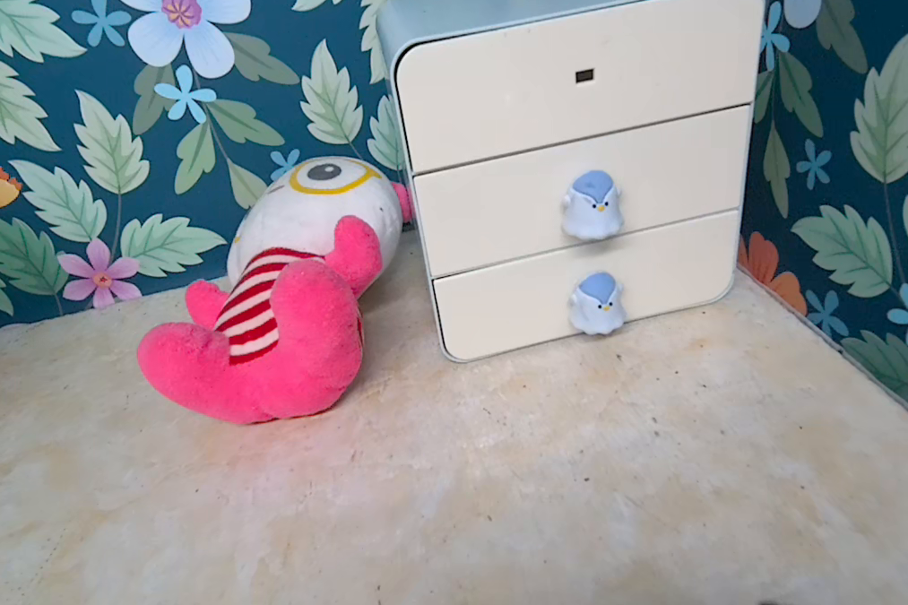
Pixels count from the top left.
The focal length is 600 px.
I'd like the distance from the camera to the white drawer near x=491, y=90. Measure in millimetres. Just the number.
278
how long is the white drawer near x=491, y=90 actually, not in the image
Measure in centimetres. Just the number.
17.7
